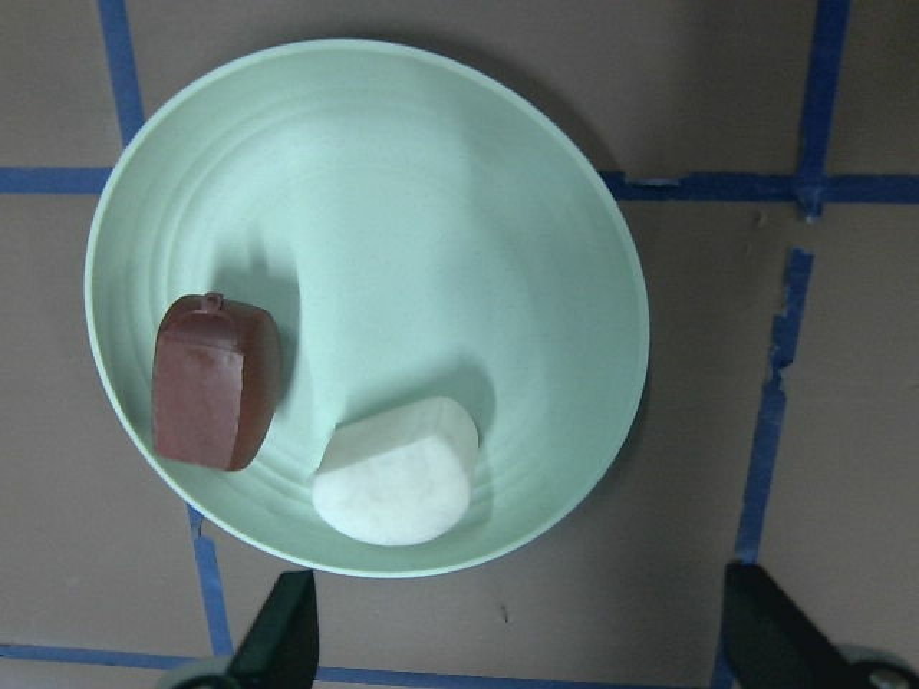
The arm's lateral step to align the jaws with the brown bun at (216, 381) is 10 centimetres to the left.
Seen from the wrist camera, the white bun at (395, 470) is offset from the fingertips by 4 centimetres to the left.
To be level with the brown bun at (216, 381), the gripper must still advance 7 centimetres.
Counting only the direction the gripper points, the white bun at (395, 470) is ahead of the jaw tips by 7 centimetres.
